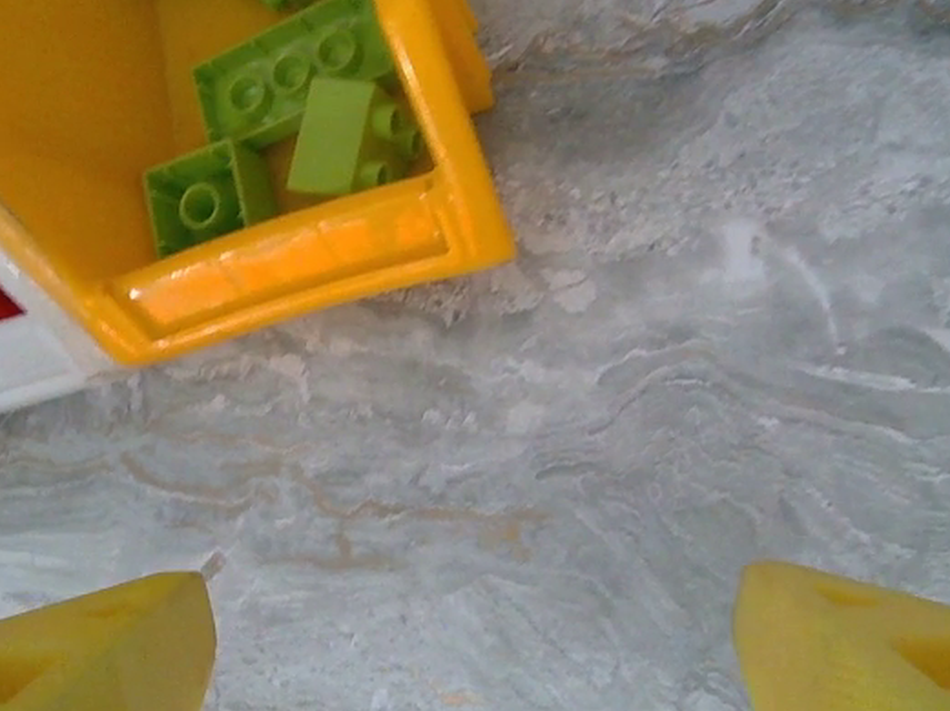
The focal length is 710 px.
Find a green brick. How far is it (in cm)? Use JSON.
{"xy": [214, 194], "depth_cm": 20.9}
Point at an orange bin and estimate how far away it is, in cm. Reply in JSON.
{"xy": [68, 53], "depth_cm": 20.1}
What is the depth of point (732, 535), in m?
0.18
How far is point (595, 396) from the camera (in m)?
0.20
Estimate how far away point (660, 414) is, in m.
0.19
